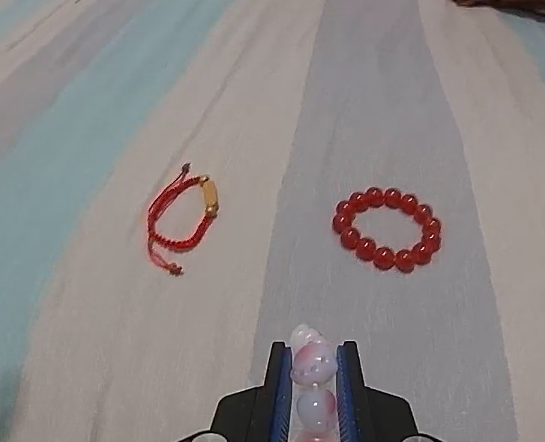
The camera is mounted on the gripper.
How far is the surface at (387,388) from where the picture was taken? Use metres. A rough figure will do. 0.23 metres
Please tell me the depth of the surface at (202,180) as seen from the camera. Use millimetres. 351 millimetres
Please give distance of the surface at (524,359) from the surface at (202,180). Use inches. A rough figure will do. 10 inches
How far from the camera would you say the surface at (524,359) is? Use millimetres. 231 millimetres
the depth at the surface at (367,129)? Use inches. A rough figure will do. 16 inches
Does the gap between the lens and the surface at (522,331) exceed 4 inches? yep
